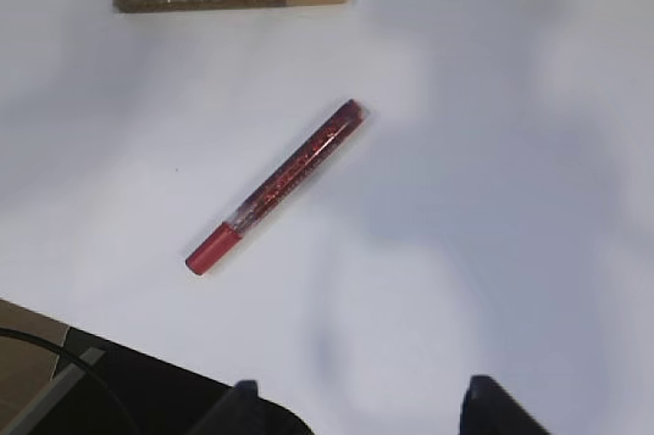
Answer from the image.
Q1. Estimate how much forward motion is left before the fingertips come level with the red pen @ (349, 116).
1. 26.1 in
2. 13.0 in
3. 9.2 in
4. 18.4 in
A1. 3

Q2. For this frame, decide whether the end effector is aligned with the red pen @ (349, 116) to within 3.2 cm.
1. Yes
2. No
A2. 1

